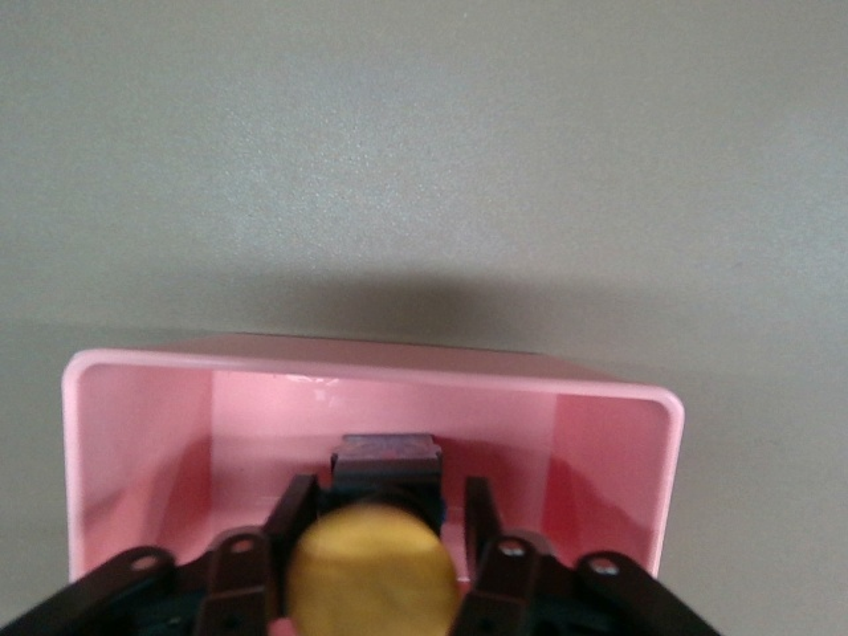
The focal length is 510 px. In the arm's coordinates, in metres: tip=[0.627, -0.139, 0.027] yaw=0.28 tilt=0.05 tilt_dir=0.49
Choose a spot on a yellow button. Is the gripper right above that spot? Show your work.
Yellow button: pixel (374, 563)
Spot straight below the gripper: (393, 506)
Error right in the image ≈ -0.004 m
Error up in the image ≈ 0.008 m (measured parallel to the ground, though from here the point appears below the landing spot)
Image right, in the arm's axes = (cos(yaw), sin(yaw)) = (cos(0.28), sin(0.28)) = (0.961, 0.276)
Image up, in the arm's axes = (-sin(yaw), cos(yaw)) = (-0.276, 0.961)
Move = error right · image right + error up · image up = -0.004 · (0.961, 0.276) + 0.008 · (-0.276, 0.961) = (-0.006, 0.007) m
Target = tip + move = (0.627, -0.139) + (-0.006, 0.007) = (0.621, -0.132) m
Length of the move = √((-0.006)² + 0.007²) = 0.009 m
Lined up (within 0.02 m)? 0.009 < 0.02, so yes
